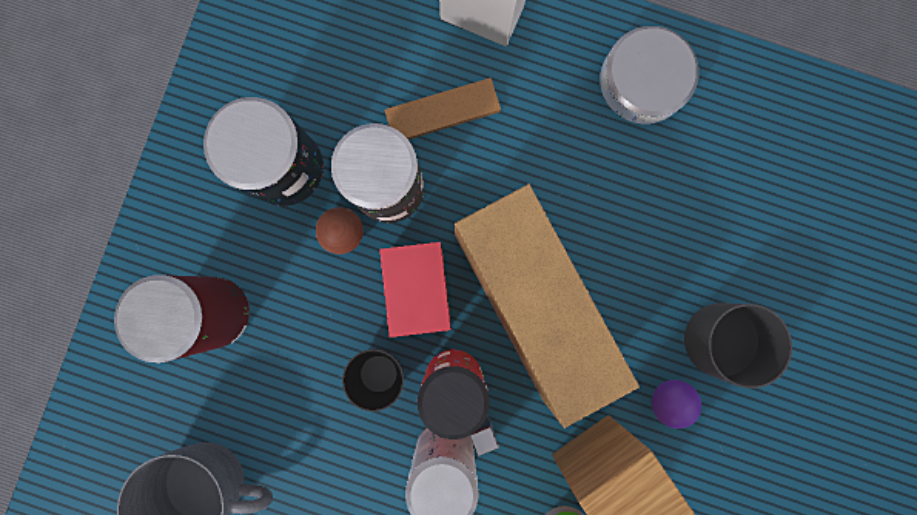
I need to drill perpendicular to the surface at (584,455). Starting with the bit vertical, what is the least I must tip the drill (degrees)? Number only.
90
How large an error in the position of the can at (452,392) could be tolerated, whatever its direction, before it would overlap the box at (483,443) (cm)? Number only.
1.5
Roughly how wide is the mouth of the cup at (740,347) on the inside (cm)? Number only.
6.7
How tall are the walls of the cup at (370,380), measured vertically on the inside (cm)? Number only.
4.2
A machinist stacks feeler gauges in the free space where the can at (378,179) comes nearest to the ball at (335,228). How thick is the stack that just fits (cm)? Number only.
0.6
